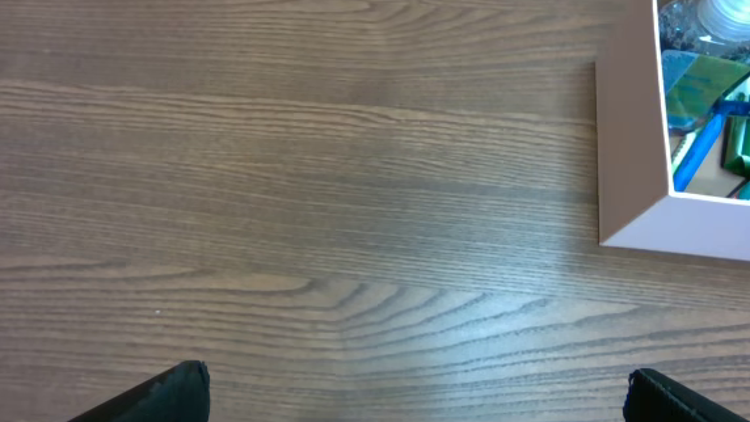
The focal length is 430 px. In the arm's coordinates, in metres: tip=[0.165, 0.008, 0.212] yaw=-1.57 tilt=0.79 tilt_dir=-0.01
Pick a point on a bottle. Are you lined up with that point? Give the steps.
Bottle: at (717, 29)
Going straight down, the gripper lands at: (414, 382)
Error right in the picture ≈ 0.186 m
Error up in the picture ≈ 0.208 m
Picture right, in the arm's axes = (cos(yaw), sin(yaw)) = (cos(-1.57), sin(-1.57)) = (0.001, -1.000)
Picture up, in the arm's axes = (-sin(yaw), cos(yaw)) = (1.000, 0.001)
Move = error right × picture right + error up × picture up = 0.186 × (0.001, -1.000) + 0.208 × (1.000, 0.001) = (0.208, -0.186) m
New position = tip + move = (0.165, 0.008) + (0.208, -0.186) = (0.373, -0.178) m
Distance to move = √(0.208² + (-0.186)²) = 0.279 m
Lined up (within 0.02 m)? 0.279 ≥ 0.02, so no
